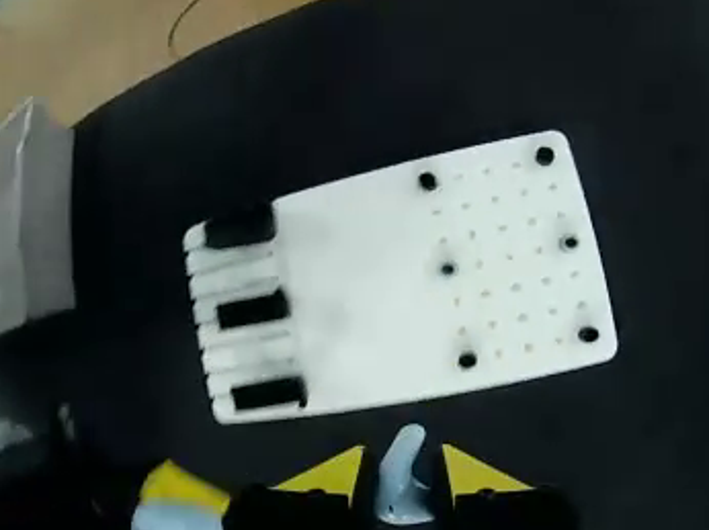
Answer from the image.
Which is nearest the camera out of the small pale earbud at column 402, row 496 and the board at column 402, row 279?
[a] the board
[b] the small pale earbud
[b] the small pale earbud
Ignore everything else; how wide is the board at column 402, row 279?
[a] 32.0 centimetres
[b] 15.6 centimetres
[b] 15.6 centimetres
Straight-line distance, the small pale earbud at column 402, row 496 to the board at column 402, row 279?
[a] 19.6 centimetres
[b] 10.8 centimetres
[a] 19.6 centimetres
